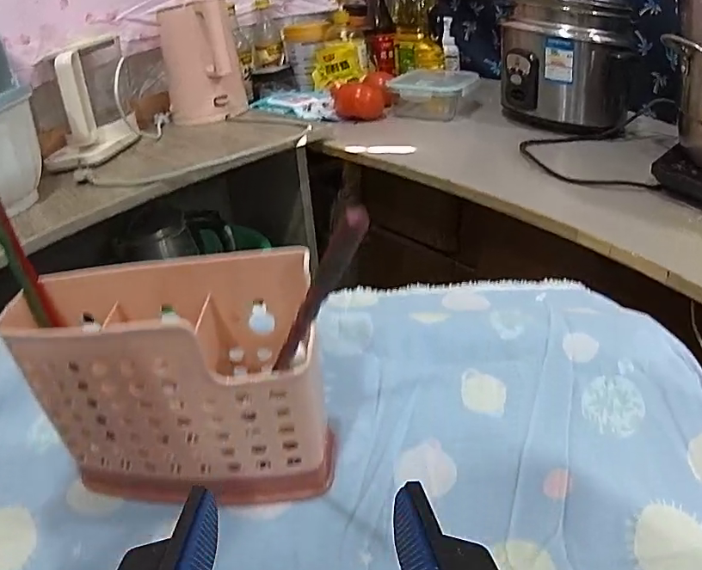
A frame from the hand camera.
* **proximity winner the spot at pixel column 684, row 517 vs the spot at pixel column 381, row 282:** spot at pixel column 684, row 517
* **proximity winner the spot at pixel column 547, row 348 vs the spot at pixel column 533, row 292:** spot at pixel column 547, row 348
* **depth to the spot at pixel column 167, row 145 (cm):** 86
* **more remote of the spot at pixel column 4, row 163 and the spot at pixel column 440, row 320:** spot at pixel column 4, row 163
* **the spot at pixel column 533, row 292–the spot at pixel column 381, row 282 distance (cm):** 62
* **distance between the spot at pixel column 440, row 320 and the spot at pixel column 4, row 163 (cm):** 63
